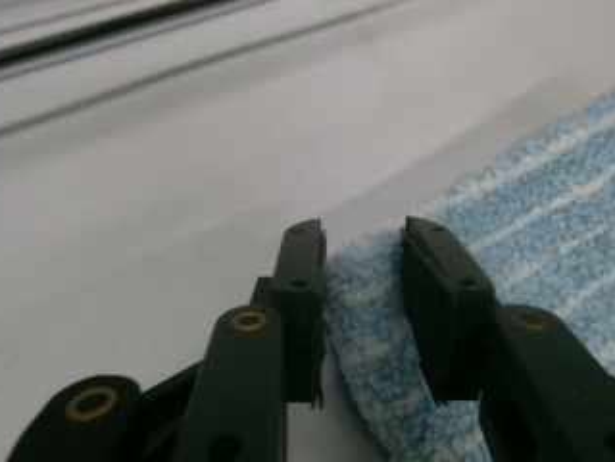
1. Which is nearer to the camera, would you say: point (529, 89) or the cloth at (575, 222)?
the cloth at (575, 222)
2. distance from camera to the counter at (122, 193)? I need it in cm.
about 13cm
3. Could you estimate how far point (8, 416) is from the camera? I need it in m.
about 0.10m
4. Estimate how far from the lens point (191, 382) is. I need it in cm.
about 7cm
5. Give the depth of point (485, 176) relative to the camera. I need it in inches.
about 5in
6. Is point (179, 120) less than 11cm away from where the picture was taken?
no
